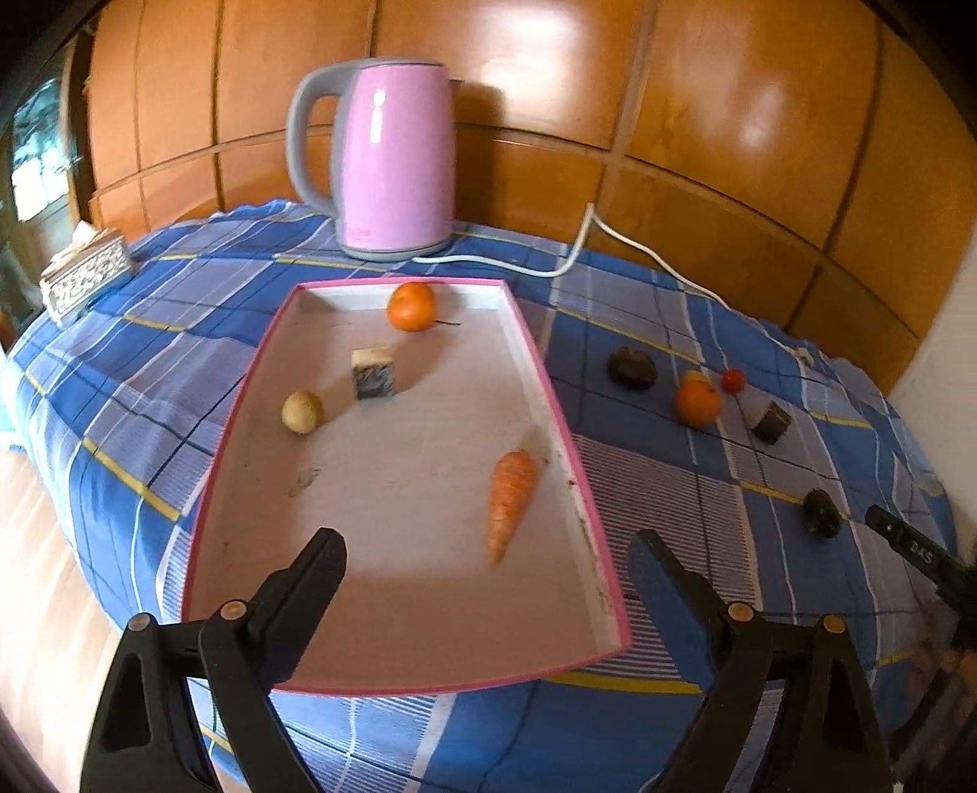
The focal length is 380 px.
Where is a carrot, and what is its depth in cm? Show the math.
Location: (512, 498)
Endpoints: (487, 551), (526, 450)
Apparent size = sqrt((526 - 487)^2 + (551 - 450)^2) = 108 px
Real size ≈ 5.5 cm
Depth = focal length * real size / apparent size = 380 * 5.5 / 108 = 19.4 cm
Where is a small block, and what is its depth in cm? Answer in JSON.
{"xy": [373, 374], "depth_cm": 21.2}
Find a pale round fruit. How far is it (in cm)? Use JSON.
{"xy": [301, 412], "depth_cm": 19.2}
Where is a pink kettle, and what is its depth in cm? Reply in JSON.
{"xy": [394, 159], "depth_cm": 30.0}
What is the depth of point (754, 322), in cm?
45.3
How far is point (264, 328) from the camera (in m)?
0.280
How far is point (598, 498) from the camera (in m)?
0.207
